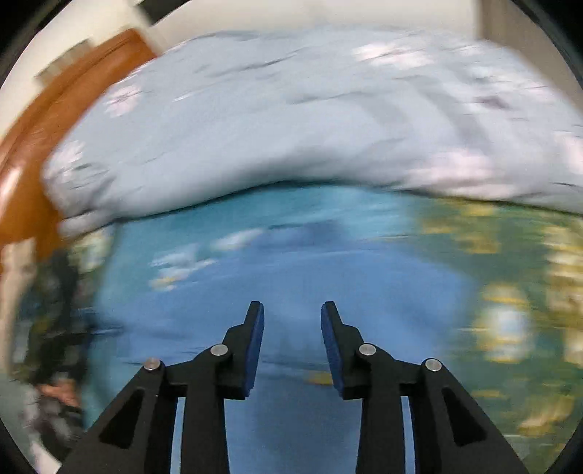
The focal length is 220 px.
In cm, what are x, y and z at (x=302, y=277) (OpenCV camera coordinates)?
(1.3, 2.7, 23.2)

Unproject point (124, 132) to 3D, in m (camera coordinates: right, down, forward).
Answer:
(-0.523, -0.375, 0.485)

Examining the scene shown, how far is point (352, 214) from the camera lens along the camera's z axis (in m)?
0.246

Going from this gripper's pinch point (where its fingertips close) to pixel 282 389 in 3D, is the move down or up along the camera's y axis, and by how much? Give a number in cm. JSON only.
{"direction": "down", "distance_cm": 9.2}

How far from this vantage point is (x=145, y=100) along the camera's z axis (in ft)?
1.736

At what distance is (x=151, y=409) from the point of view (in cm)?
5.0

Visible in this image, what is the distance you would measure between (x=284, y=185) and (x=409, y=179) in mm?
164

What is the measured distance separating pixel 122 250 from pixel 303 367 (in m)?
0.427

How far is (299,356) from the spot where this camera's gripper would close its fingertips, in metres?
0.086

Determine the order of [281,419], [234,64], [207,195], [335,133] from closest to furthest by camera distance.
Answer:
[281,419]
[335,133]
[207,195]
[234,64]

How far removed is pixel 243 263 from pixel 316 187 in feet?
0.430

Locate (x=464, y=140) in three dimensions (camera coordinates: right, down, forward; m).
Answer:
(0.215, -0.138, 0.189)

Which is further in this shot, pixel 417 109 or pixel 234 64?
pixel 234 64

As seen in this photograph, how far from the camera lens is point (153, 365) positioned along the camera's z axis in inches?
2.71

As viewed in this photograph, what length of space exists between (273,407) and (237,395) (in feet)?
0.462

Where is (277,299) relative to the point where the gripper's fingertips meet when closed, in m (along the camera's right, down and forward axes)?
(-0.015, 0.012, 0.098)

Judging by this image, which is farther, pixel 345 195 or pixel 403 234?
pixel 345 195

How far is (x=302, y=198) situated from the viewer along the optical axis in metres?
0.276

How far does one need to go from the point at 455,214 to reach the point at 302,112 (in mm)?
243

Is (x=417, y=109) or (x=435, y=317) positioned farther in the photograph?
(x=417, y=109)

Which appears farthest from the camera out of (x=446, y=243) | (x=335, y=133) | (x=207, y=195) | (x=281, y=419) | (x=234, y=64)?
(x=234, y=64)

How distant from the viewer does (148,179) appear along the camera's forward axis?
35.8cm

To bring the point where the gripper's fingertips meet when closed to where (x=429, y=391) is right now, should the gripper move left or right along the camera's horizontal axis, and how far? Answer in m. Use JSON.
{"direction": "right", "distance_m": 0.048}

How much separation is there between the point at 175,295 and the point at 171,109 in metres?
0.612

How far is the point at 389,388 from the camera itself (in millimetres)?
60

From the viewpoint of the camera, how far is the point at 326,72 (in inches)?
14.60

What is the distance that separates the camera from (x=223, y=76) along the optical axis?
0.571m
